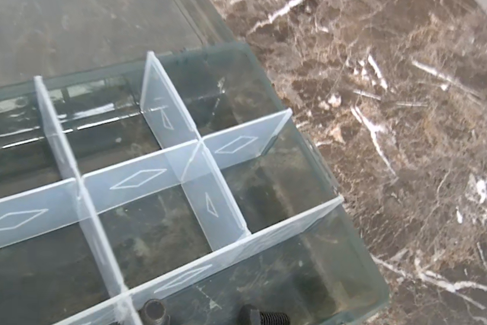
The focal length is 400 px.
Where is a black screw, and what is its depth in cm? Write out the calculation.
Location: (255, 321)
Opposite edges: (237, 321), (290, 321)
Size in pixels = 290 - 237 = 53 px
True size ≈ 3.5 cm
Depth = focal length · true size / size in pixels = 400 · 3.5 / 53 = 26.4 cm
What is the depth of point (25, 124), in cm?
25.3
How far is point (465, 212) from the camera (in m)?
0.361
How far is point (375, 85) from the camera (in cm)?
39.0
